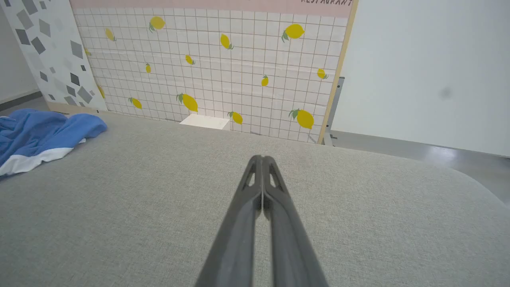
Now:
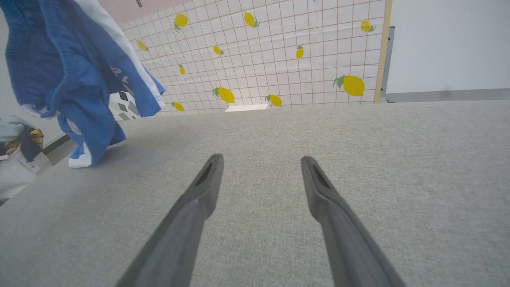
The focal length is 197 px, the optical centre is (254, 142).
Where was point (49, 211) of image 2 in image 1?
out of view
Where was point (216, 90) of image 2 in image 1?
[181, 96]
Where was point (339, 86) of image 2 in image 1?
[293, 117]
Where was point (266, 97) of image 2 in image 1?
[229, 113]
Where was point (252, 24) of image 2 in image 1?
[227, 46]
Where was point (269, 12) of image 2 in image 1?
[243, 40]
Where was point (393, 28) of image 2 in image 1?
[343, 78]
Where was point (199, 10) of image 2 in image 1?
[178, 19]
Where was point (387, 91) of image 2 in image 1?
[331, 128]
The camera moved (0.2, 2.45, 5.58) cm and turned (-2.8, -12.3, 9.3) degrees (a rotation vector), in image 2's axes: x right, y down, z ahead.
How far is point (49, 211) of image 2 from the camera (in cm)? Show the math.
In image 1: out of view, so can't triangulate
Depth: about 29.0 cm
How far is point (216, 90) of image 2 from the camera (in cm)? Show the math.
In image 1: (181, 96)
Lens distortion: small
Without the rotation = (181, 96) rotated by (2.8, 12.3, -9.3) degrees = (219, 97)
Shift in y = 97 - 90 = 7 px, too small to triangulate
Depth: about 100.5 cm
